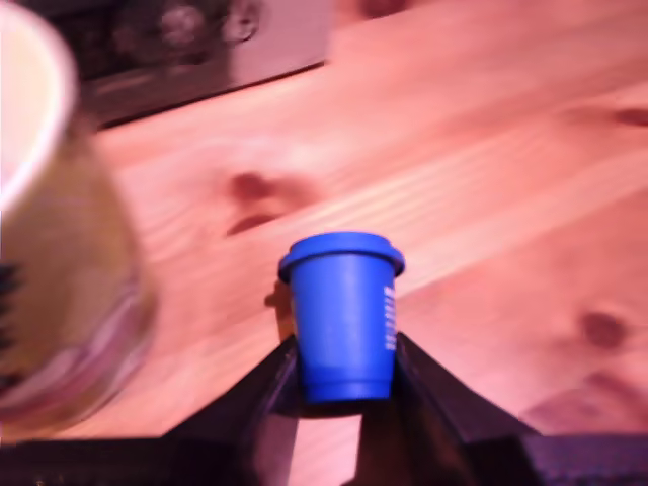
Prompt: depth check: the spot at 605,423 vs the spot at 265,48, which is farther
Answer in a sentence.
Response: In terms of distance to the camera, between the spot at 605,423 and the spot at 265,48 the larger belongs to the spot at 265,48.

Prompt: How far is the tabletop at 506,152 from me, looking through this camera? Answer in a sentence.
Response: The tabletop at 506,152 lies at roughly 7.2 inches from the camera.

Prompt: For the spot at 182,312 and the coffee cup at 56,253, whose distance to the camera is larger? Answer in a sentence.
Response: Of the spot at 182,312 and the coffee cup at 56,253, the one farther from the camera is the spot at 182,312.

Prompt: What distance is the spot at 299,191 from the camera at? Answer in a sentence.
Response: The camera sees the spot at 299,191 at a depth of 6.8 inches.

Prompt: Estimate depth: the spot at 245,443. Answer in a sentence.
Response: From the lens, the spot at 245,443 is about 3.2 inches away.

